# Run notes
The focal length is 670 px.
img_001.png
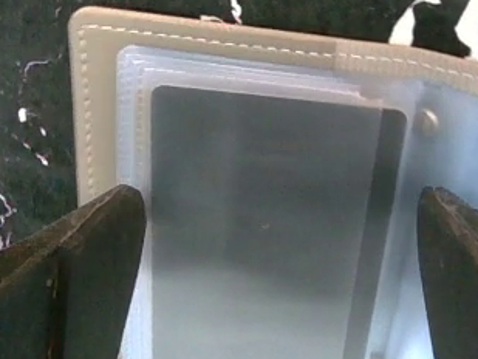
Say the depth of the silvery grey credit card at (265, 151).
0.157 metres.
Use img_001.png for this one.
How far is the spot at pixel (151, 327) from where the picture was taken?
0.190 metres.
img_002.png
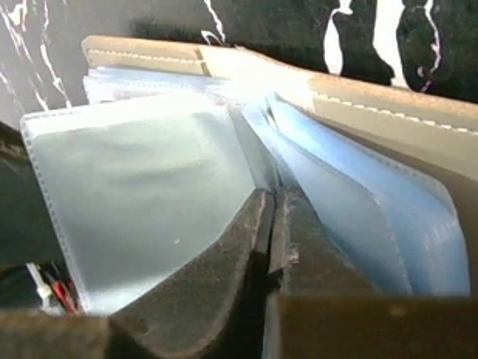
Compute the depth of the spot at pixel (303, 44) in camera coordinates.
0.126 metres.
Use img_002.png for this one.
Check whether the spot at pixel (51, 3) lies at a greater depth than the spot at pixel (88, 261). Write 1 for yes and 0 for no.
1
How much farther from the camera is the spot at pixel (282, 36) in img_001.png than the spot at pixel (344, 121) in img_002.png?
0.025 metres.
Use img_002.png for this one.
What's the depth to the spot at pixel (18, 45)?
0.289 metres.
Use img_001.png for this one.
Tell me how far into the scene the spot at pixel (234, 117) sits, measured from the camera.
0.155 metres.
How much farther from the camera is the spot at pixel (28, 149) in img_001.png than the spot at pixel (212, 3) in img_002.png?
0.037 metres.
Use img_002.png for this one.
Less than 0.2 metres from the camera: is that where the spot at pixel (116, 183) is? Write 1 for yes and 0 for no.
1
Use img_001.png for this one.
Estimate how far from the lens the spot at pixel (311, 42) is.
0.145 metres.
